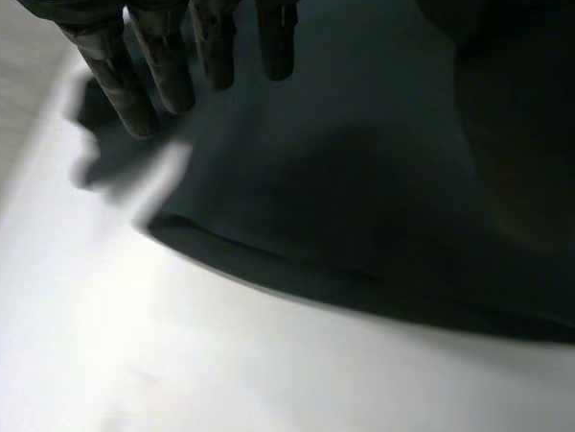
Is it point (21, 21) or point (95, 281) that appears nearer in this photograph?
point (95, 281)

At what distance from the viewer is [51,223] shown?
0.480 m

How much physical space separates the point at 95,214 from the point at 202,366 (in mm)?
243

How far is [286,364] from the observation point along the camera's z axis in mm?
214

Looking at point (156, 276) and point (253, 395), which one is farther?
point (156, 276)

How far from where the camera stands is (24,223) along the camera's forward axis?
1.787 ft

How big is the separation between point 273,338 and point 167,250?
5.24 inches

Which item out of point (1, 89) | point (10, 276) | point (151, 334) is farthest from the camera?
point (1, 89)

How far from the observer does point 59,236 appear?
17.59 inches

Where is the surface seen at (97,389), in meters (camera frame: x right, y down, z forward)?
(-0.155, 0.141, 0.304)

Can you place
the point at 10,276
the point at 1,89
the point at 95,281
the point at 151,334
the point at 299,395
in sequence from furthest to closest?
the point at 1,89 → the point at 10,276 → the point at 95,281 → the point at 151,334 → the point at 299,395

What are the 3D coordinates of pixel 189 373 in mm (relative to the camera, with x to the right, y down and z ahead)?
(-66, 106, 253)

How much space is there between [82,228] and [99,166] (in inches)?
3.07

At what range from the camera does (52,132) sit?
61.9 cm

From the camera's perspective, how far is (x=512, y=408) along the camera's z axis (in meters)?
0.156

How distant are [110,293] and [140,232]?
6.0 centimetres

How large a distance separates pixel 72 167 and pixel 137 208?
0.206 meters

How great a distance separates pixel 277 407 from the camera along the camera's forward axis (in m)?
0.209

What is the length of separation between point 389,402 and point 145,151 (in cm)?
32.8

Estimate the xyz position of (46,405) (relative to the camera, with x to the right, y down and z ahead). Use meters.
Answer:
(-0.220, 0.173, 0.340)

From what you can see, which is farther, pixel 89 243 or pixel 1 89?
pixel 1 89

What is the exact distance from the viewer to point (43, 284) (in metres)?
0.431

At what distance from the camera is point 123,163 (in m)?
0.409
